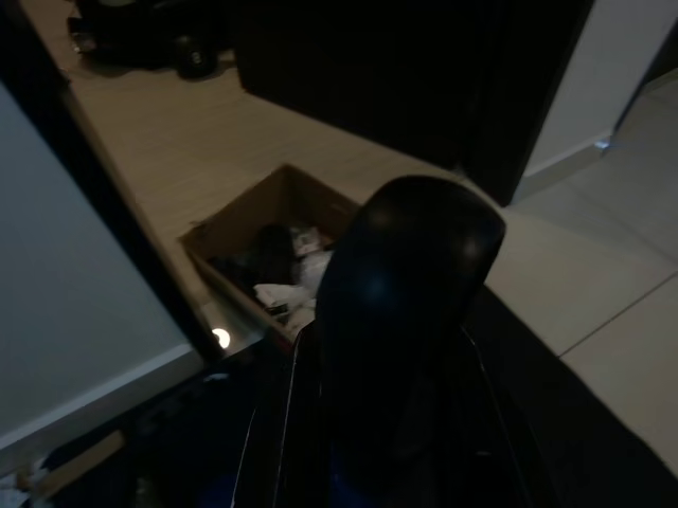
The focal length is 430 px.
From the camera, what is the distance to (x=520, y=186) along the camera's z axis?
1.035 m

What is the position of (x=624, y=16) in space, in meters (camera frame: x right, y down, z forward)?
(0.547, -0.447, 0.805)

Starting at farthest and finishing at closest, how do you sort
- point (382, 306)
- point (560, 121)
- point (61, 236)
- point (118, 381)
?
point (560, 121)
point (118, 381)
point (61, 236)
point (382, 306)

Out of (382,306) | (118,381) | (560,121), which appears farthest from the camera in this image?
(560,121)

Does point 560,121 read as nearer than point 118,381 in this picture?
No

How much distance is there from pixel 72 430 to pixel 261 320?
381 mm

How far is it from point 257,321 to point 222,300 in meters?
0.139

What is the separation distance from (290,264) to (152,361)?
31.1 cm

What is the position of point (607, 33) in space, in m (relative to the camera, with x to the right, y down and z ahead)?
(0.521, -0.419, 0.813)

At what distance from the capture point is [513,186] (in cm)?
101.3

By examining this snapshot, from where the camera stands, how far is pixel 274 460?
6.2cm

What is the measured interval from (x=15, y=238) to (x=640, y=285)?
109.2 cm

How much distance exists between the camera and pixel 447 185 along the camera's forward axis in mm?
71

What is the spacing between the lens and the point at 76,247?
0.525 meters

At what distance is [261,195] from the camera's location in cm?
92.2

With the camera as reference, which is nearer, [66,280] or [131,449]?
[66,280]

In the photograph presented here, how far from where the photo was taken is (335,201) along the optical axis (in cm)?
88.1

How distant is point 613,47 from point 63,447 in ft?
4.227

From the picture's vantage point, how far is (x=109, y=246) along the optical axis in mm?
549

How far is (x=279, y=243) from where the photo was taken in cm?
94.3

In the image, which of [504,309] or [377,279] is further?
[504,309]

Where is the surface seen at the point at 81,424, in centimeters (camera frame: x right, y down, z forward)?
(-44.5, 30.3, 74.9)

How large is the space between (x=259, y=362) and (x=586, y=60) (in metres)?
0.874
